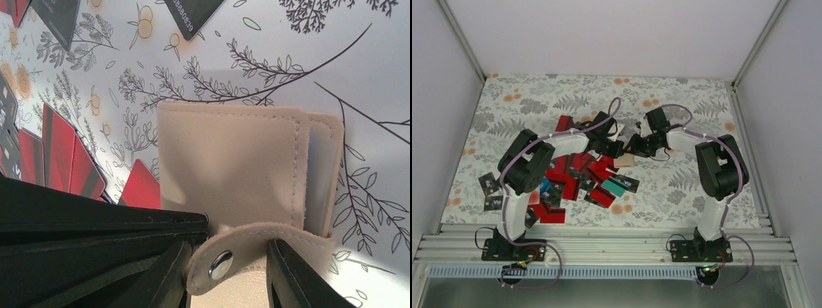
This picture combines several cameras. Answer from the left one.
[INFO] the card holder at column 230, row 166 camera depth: 100 mm
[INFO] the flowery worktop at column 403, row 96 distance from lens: 75 mm
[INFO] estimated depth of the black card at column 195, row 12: 119 mm
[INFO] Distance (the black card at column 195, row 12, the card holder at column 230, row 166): 69 mm
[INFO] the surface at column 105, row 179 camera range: 194 mm
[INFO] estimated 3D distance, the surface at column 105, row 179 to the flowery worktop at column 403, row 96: 176 mm
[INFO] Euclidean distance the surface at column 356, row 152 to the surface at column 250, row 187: 37 mm
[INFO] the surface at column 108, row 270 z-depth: 84 mm
